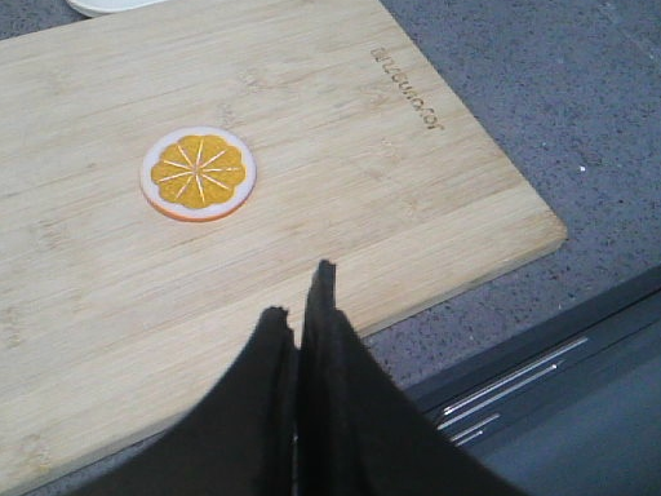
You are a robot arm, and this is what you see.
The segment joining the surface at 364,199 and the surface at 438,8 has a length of 17.6 centimeters.
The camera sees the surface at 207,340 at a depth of 27.3 centimeters.
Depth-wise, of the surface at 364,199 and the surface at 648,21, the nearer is the surface at 364,199.
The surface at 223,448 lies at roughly 7.3 centimeters from the camera.
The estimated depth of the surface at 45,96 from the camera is 33.0 centimeters.
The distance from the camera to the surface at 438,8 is 41.8 centimeters.
